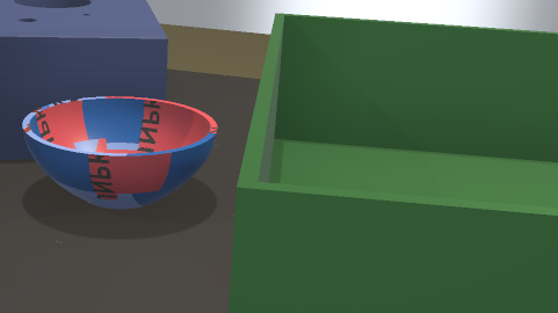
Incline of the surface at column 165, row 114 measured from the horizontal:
77°
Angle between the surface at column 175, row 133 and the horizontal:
61°
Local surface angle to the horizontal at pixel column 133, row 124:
62°
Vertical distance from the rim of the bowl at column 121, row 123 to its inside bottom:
3 centimetres
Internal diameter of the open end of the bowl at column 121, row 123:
8 centimetres
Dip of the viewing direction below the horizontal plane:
19°
